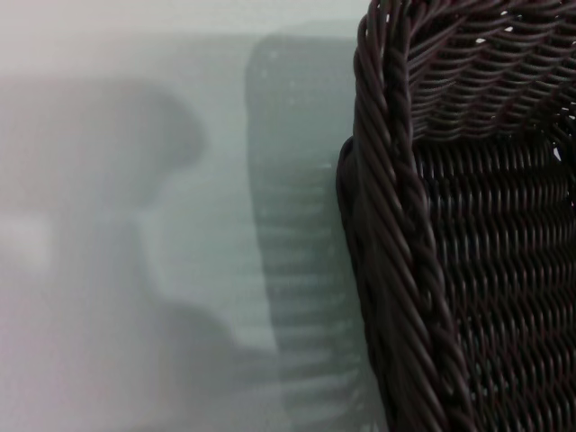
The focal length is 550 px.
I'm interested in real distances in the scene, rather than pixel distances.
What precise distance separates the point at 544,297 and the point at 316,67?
0.527ft

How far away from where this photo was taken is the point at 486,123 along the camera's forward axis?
0.274 m

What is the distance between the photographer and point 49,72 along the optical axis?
22.9 cm

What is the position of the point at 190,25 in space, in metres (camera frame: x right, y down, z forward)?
(-0.043, -0.090, 0.257)

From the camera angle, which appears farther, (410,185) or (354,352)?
(354,352)

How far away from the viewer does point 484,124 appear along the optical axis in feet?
0.900

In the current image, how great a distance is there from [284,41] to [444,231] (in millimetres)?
122

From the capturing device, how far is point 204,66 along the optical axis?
0.254 m

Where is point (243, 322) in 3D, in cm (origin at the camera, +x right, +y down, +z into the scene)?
(-1.6, 4.4, 23.2)

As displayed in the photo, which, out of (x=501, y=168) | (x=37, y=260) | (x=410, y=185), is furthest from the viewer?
(x=501, y=168)

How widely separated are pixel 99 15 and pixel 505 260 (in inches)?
8.68

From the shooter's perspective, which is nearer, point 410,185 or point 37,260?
point 410,185

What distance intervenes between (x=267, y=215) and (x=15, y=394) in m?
0.120

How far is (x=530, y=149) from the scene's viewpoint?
11.68 inches

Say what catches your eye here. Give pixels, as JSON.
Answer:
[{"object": "brown basket", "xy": [432, 253]}]

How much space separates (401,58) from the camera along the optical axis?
0.168 m

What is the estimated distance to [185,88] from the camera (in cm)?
24.8

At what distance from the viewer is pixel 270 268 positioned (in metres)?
0.242
